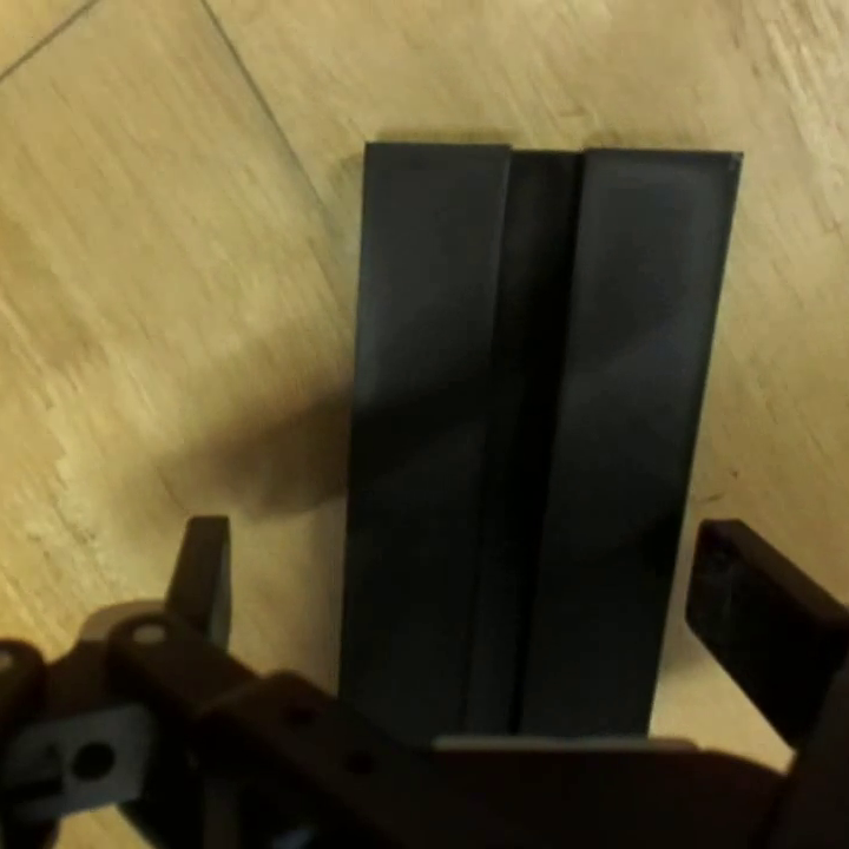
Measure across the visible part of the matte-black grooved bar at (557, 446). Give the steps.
True size ≈ 6.1 cm
Opposite edges: (350, 435), (692, 454)
Size in pixels = √((692 - 350)² + (454 - 435)²) = 343 px
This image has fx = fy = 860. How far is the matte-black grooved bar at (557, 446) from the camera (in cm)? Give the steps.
Depth = focal length · true size / size in pixels = 860 · 6.1 / 343 = 15.3 cm
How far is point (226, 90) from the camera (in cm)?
16.4
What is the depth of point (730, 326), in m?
0.163
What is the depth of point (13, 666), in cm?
10.4
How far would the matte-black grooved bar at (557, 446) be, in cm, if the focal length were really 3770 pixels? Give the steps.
Depth = focal length · true size / size in pixels = 3770 · 6.1 / 343 = 67.0 cm
